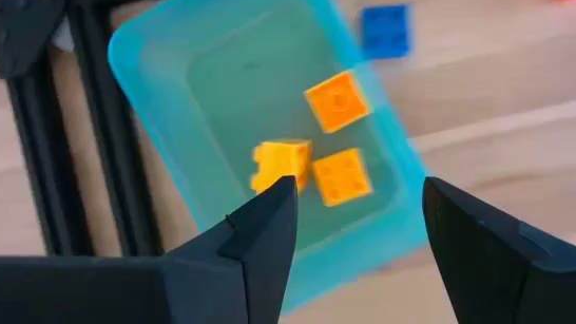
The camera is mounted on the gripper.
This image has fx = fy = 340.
How big is the sideways gap from the hand to the green bin at [187, 81], and which way? (in centimeters) Number only. Use signs: + is left. Answer: 11.3
Gripper-frame vertical error to the blue block at [385, 31]? (in centimeters) Number only. Count down as positive. Answer: -4.4
Does the blue block at [385, 31] lie on the left-hand or right-hand side of the gripper? Answer: right
What's the distance from my viewpoint to the blue block at [385, 31]? (in centimeters) Number only. Answer: 22.4
What vertical jog, in the end effector's frame, puts the fingertips in line with the green bin at [187, 81]? (in centimeters) Number only. Positive means down. Answer: -0.8
